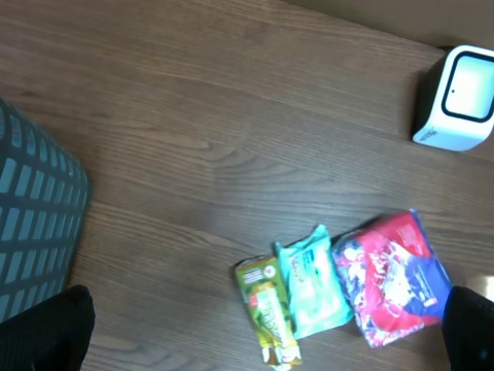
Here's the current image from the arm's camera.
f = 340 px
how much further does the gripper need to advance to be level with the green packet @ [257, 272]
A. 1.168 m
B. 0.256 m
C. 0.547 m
B.
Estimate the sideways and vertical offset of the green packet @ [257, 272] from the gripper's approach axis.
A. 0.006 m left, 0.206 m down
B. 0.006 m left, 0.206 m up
A.
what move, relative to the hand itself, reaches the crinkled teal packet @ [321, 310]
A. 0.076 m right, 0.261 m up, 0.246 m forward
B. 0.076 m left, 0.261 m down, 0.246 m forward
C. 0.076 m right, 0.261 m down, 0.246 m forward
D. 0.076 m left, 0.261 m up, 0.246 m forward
C.
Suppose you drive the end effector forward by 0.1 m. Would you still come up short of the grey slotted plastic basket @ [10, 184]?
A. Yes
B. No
A.
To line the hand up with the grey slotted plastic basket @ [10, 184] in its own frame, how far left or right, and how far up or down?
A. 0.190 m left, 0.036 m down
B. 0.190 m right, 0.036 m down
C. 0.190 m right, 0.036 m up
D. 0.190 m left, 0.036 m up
A.
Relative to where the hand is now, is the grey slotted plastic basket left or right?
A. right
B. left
B.
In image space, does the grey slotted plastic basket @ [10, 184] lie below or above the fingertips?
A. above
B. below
A.
